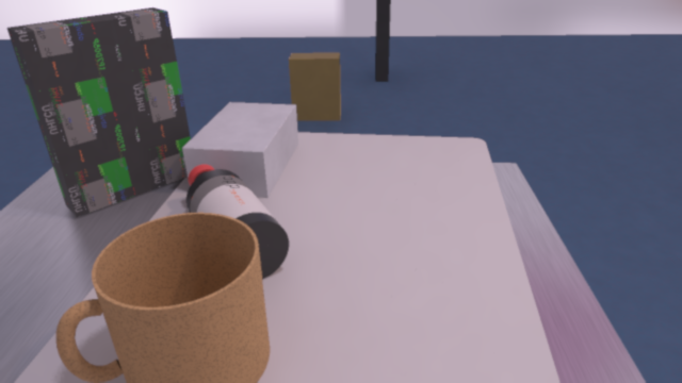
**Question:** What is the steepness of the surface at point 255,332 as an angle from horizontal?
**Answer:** 90°

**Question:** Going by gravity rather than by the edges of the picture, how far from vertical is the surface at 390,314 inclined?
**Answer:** 90°

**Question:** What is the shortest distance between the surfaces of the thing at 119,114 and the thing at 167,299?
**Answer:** 20.3 cm

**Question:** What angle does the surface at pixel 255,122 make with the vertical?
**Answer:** 90°

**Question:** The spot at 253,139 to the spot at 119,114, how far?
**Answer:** 13.4 cm

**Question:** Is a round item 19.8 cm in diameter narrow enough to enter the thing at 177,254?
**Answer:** No

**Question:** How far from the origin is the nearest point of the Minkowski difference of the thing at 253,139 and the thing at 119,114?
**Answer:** 1.2 cm

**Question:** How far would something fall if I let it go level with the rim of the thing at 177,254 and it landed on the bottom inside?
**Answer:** 8.5 cm

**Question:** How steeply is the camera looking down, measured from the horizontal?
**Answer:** 29°

